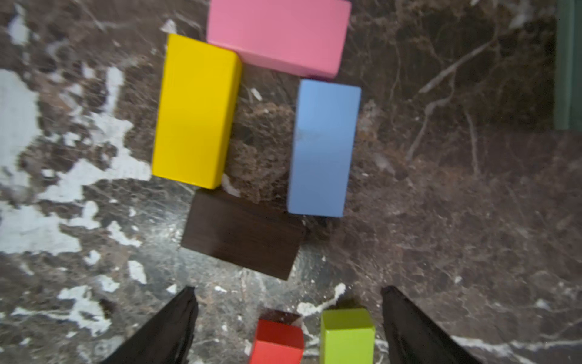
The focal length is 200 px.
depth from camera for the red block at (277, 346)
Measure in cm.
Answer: roughly 12 centimeters
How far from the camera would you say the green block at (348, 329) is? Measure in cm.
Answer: roughly 12 centimeters
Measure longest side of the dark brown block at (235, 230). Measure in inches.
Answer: roughly 2 inches
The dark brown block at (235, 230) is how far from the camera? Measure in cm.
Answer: roughly 10 centimeters
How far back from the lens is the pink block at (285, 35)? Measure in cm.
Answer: roughly 9 centimeters
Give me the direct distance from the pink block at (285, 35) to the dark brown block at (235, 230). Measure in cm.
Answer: roughly 9 centimeters
